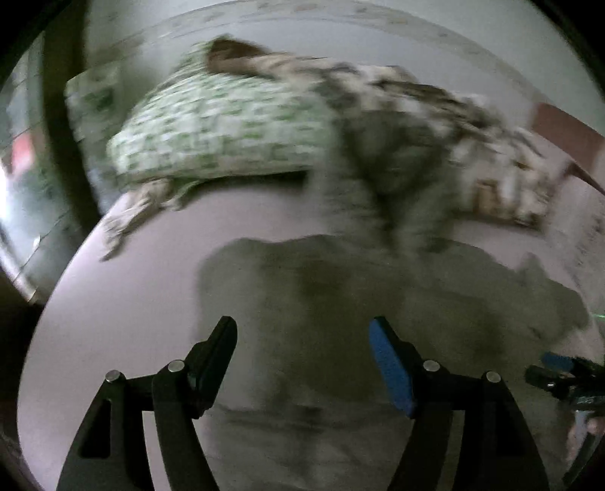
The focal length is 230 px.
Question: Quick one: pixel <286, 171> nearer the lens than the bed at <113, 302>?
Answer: no

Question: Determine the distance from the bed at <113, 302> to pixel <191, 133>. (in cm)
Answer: approximately 33.2 cm

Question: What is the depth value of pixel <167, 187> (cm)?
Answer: approximately 42.3 cm

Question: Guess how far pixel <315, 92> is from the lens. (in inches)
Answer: approximately 13.7 in

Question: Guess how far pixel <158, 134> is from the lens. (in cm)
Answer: approximately 35.8 cm

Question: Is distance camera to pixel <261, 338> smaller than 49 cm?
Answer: yes

